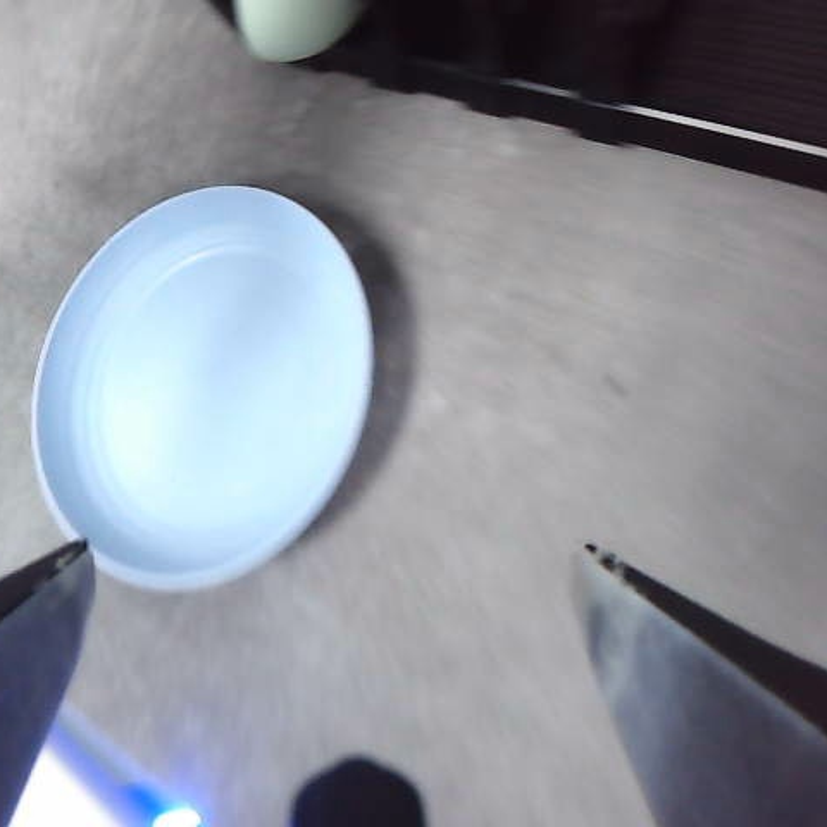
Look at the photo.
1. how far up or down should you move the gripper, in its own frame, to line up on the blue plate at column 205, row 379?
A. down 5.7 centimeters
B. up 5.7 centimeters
A.
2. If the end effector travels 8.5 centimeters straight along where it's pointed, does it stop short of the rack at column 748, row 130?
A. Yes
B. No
A.
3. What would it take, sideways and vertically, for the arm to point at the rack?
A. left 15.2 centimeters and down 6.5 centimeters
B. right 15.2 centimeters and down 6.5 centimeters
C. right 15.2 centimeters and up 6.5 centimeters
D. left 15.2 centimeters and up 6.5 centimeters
C.
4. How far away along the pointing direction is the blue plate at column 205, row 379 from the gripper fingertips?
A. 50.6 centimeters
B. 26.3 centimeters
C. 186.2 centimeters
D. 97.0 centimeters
B.
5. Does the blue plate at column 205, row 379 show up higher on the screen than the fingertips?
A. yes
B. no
A.
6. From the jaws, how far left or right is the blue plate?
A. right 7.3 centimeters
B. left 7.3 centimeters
B.
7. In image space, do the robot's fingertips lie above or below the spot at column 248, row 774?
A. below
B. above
B.
